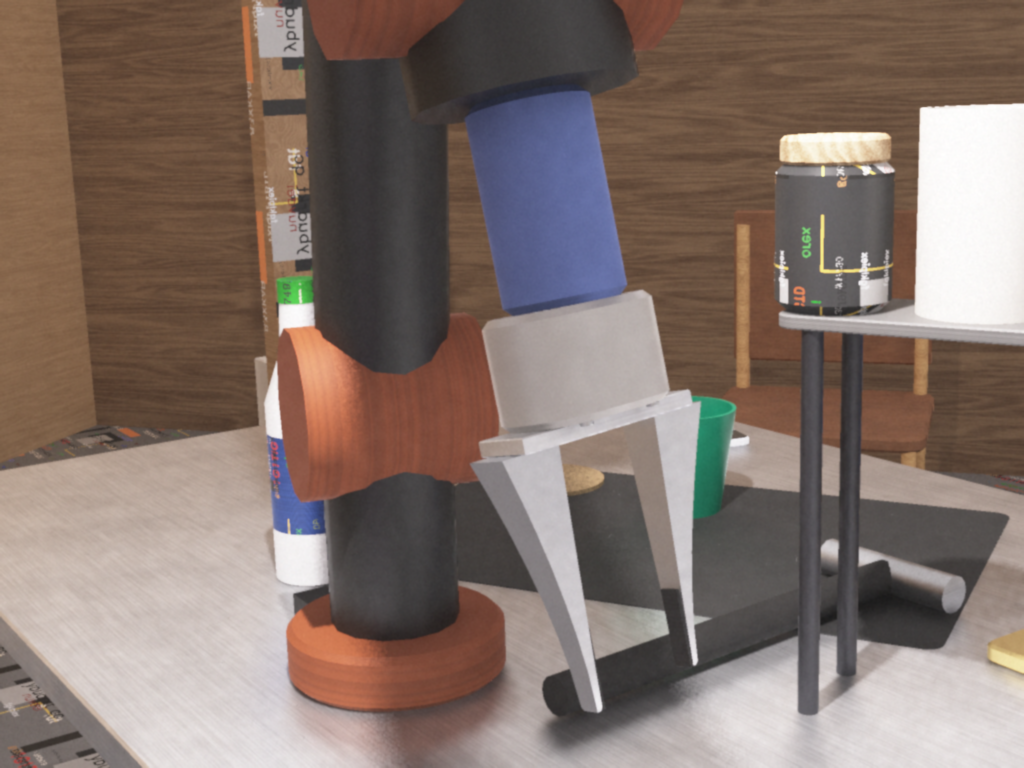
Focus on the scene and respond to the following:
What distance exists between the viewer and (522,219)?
487 mm

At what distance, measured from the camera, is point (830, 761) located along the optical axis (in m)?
0.78

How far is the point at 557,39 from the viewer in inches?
18.28

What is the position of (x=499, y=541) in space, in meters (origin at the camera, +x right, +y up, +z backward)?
(-0.010, -0.130, -1.164)

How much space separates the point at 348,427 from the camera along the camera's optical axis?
0.82 meters

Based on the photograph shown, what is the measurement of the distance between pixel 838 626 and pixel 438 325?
313mm

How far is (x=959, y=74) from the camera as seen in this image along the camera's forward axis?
3834mm

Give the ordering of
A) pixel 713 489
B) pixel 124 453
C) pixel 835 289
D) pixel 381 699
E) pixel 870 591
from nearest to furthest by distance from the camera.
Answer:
1. pixel 835 289
2. pixel 381 699
3. pixel 870 591
4. pixel 713 489
5. pixel 124 453

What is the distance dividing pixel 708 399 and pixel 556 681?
471 millimetres

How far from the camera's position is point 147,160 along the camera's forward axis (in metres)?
4.70

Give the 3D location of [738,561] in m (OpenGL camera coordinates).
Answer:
(0.176, -0.138, -1.097)

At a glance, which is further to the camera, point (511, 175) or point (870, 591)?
point (870, 591)

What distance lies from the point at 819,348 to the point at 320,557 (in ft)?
1.48

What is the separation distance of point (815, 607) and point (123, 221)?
14.070 ft

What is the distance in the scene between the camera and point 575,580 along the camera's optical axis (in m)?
0.49

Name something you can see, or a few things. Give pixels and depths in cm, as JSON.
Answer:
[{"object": "jar", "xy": [834, 224], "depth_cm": 76.6}]

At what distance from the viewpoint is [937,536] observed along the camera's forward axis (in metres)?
1.14

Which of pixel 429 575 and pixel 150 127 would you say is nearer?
pixel 429 575
